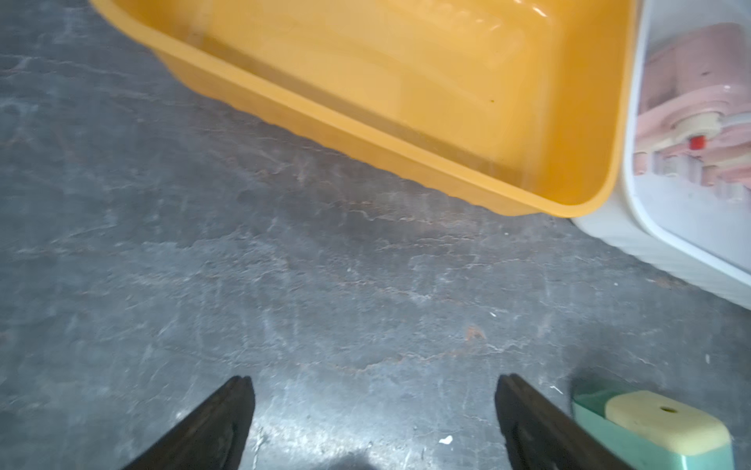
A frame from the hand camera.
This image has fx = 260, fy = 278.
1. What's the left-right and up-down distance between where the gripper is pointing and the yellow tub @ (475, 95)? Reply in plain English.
The move is 9.9 centimeters right and 8.8 centimeters up.
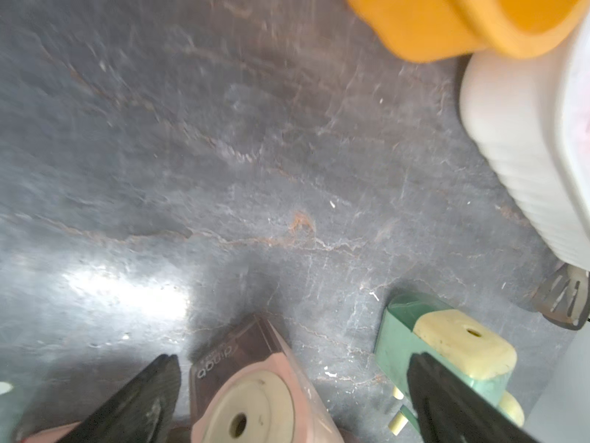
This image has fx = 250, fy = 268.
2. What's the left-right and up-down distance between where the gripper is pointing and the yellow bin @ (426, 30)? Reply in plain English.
The move is 6.2 centimeters right and 11.1 centimeters up.
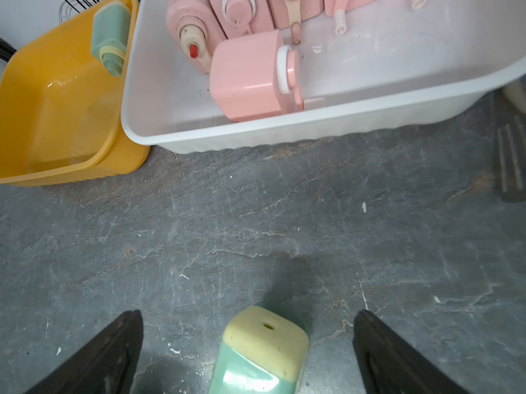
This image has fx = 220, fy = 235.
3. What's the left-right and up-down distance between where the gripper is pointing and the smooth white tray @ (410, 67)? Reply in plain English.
The move is 15.3 centimeters right and 9.7 centimeters up.
